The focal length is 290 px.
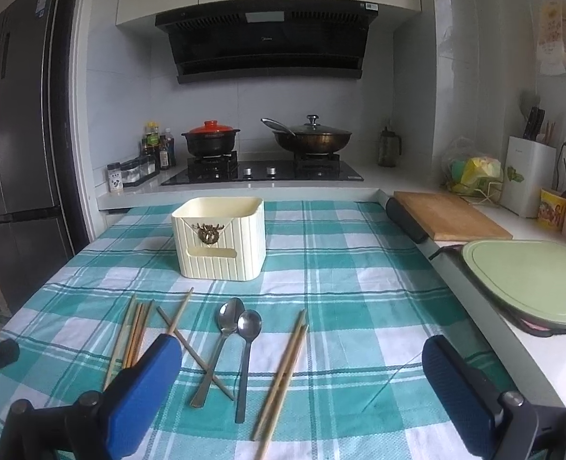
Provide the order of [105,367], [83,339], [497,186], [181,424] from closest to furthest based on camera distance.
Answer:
[181,424] → [105,367] → [83,339] → [497,186]

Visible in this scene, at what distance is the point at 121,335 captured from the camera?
0.385 meters

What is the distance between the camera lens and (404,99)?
118.7cm

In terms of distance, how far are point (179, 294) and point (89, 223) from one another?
2.341ft

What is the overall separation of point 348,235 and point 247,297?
0.335 meters

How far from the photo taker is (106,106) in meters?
0.964

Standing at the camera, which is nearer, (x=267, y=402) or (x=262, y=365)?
(x=267, y=402)

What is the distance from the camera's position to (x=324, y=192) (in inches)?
37.01

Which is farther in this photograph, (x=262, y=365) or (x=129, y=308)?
(x=129, y=308)

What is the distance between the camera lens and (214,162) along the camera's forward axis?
3.861 ft

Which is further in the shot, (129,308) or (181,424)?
(129,308)

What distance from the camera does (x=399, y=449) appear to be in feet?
0.710

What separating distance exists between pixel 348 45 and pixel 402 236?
37.28 inches

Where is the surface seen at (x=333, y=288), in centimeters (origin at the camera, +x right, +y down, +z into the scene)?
(8.9, 10.3, 50.8)

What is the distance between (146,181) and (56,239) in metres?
0.476

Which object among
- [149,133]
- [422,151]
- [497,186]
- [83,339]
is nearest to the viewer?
[83,339]

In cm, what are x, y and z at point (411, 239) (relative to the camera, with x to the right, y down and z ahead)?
(29.6, 1.9, 63.3)

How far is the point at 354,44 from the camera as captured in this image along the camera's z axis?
3.621ft

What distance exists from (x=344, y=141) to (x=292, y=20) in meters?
0.600

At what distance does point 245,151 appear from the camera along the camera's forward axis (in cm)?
146.5

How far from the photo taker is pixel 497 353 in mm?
297

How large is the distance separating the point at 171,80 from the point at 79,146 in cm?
70.9

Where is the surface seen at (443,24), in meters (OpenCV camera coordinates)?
(0.575, -0.783, 0.764)
